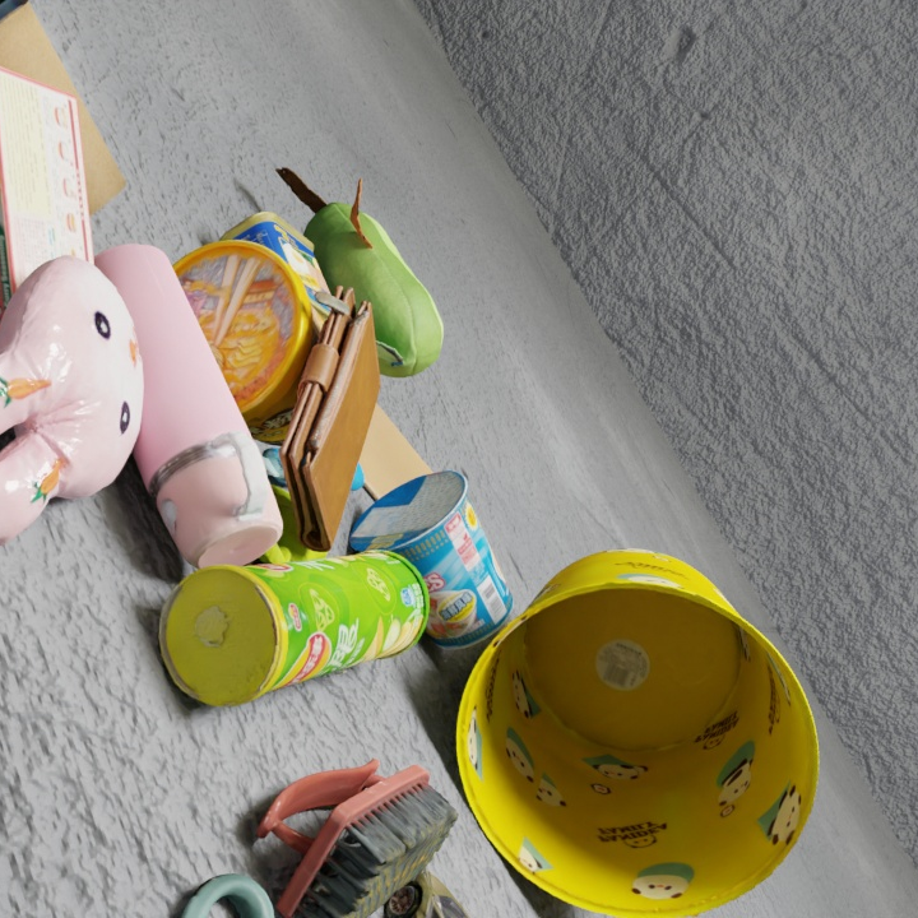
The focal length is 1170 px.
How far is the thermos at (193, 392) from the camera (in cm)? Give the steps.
Edges: (101, 253), (248, 564)
Actual size across the line of sight ≈ 19.5 cm
Apparent size = sqrt((248 - 101)^2 + (564 - 253)^2) = 344 px
Distance = focal length * actual size / apparent size = 1170 * 19.5 / 344 = 66.3 cm
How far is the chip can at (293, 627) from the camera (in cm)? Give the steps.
Edges: (157, 636), (429, 610)
Actual size across the line of sight ≈ 15.9 cm
Apparent size = sqrt((429 - 157)^2 + (636 - 610)^2) = 273 px
Distance = focal length * actual size / apparent size = 1170 * 15.9 / 273 = 68.1 cm
